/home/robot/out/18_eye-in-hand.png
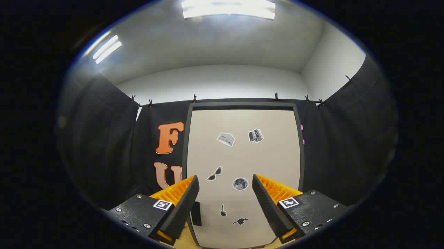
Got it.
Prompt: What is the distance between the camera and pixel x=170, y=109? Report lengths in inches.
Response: 42.0

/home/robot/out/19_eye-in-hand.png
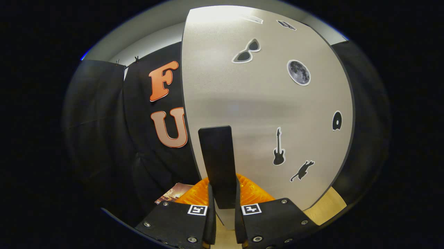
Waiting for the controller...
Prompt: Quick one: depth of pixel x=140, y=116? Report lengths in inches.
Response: 27.6

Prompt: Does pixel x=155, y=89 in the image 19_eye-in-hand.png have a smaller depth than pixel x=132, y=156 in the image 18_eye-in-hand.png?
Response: Yes

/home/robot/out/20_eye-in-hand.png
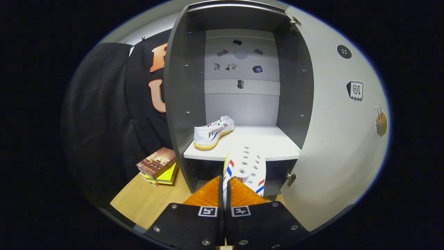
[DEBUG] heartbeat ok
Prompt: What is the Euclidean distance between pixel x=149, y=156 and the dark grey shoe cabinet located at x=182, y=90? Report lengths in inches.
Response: 20.0

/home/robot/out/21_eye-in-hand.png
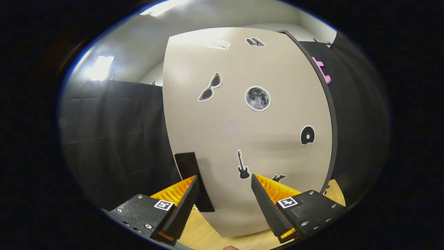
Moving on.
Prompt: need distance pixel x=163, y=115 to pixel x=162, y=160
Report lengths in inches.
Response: 24.1

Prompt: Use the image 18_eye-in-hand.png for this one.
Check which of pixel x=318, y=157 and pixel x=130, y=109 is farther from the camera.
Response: pixel x=130, y=109

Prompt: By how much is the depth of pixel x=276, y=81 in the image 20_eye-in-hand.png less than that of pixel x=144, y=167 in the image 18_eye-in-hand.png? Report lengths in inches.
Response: 16.5

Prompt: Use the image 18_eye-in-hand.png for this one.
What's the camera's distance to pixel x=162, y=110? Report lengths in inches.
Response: 42.1

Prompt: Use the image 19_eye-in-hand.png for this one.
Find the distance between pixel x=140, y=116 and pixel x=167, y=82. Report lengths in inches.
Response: 14.6

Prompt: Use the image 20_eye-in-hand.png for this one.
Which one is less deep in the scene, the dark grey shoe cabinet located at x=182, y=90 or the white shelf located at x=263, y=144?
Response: dark grey shoe cabinet

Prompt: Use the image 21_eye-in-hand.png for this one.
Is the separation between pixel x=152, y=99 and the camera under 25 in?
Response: No

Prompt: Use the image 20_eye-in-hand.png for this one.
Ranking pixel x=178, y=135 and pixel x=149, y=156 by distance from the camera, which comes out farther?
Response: pixel x=149, y=156

